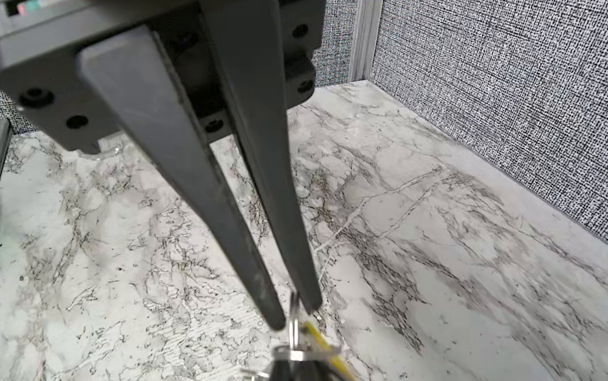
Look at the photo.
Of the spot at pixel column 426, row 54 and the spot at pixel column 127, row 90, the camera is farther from the spot at pixel column 426, row 54.
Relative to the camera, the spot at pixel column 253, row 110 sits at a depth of 9 cm.
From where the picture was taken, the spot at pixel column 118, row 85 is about 9 cm away.
